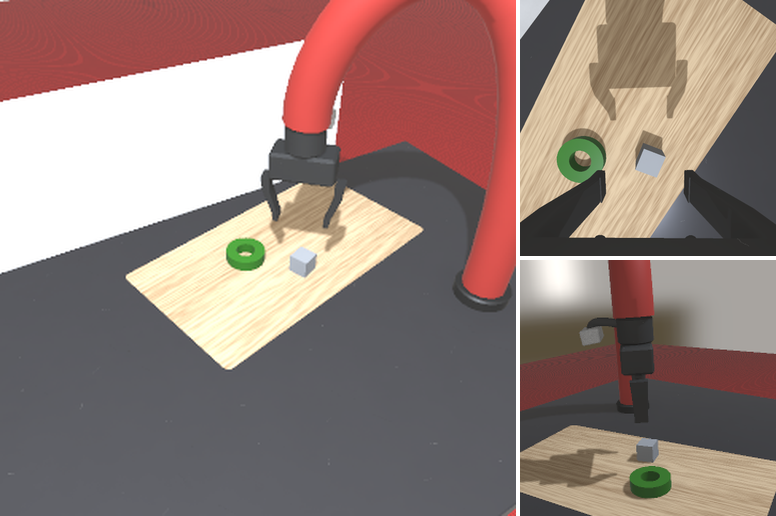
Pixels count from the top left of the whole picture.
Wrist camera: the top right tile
How far back from the lens is the block at [649, 160]?
=> 20.5 centimetres.
Based on this photo, what's the distance between the block at [649, 160] and the spot at [774, 1]?
=> 28.0 centimetres.
I'd like to know the distance between the spot at [544, 47] and the spot at [521, 12].
=> 40.1 centimetres.
